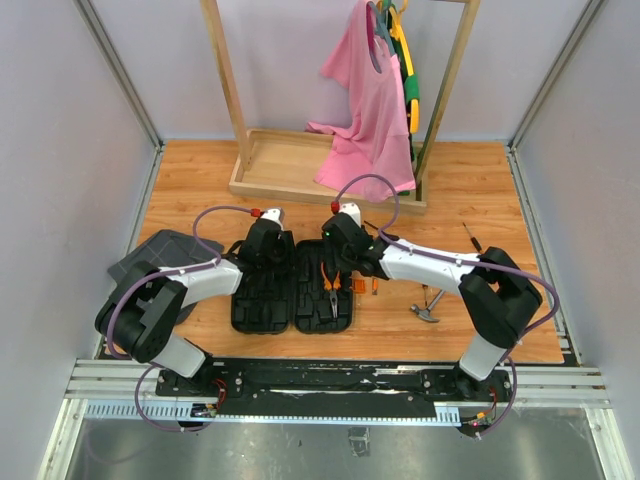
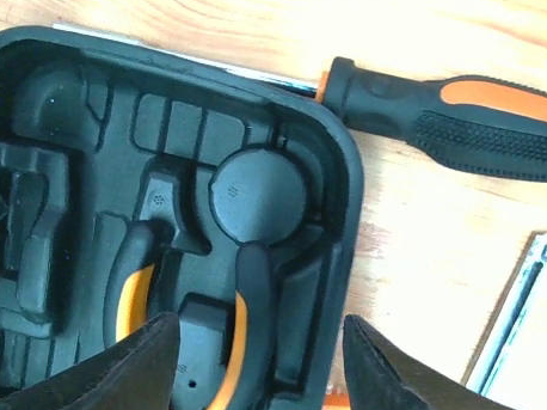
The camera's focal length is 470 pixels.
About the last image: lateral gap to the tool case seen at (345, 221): right by 2.8 cm
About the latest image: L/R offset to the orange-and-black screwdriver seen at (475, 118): right by 6.9 cm
